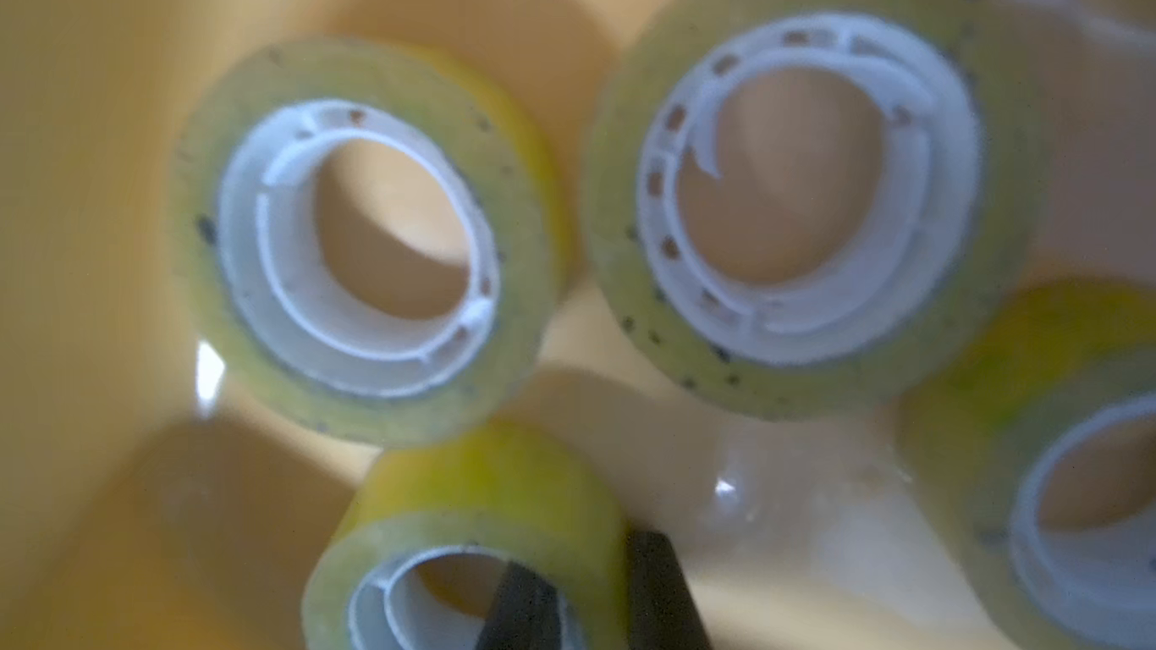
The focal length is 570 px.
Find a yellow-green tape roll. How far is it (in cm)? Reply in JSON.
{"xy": [823, 342], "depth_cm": 6.5}
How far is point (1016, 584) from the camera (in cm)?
6.8
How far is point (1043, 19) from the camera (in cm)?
6.7
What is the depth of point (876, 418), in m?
0.084
